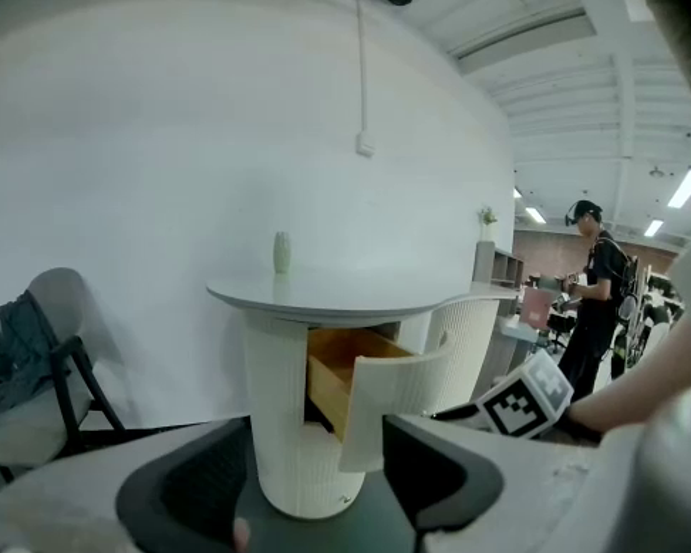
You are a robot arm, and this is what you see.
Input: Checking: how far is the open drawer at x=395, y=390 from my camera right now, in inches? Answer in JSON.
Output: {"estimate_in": 10.1}
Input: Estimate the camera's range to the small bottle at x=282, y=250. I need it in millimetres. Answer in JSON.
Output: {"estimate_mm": 637}
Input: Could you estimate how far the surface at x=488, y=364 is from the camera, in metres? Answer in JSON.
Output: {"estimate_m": 1.365}
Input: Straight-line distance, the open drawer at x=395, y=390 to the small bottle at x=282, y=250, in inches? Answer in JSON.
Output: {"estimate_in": 20.3}
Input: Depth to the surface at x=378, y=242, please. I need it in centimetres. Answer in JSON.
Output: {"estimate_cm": 103.5}
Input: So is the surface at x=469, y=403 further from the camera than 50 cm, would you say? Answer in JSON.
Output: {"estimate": false}
